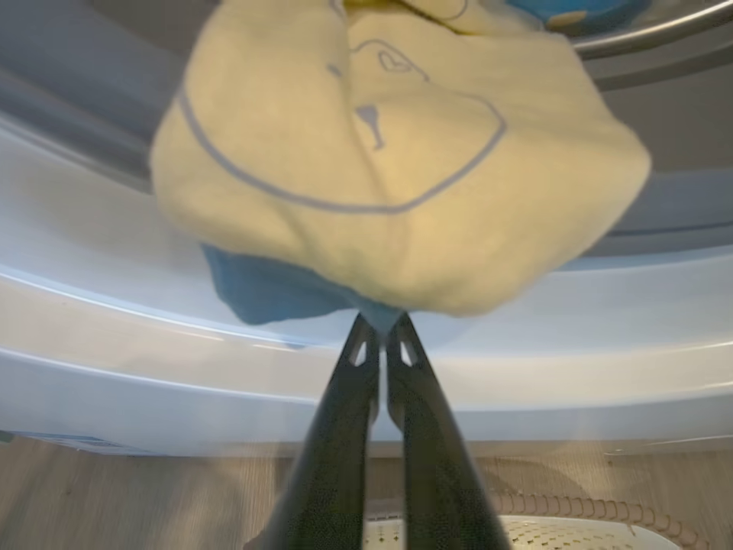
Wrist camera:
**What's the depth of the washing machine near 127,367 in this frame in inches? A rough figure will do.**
Approximately 5 in

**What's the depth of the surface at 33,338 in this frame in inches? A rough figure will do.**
Approximately 5 in

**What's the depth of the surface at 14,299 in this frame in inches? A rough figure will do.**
Approximately 5 in

